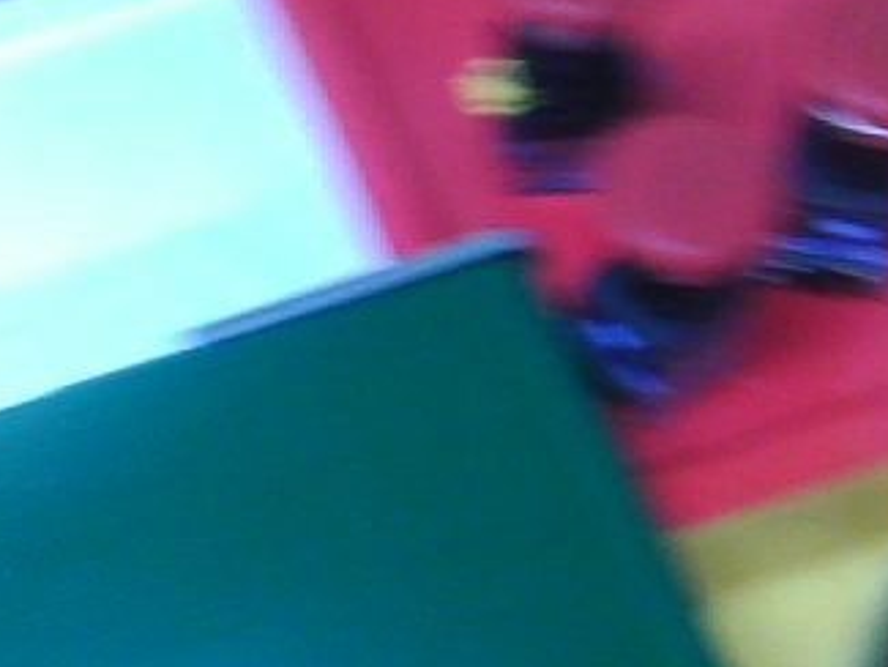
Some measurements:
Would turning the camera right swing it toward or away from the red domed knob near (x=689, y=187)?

Toward

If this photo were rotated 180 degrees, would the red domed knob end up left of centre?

Yes

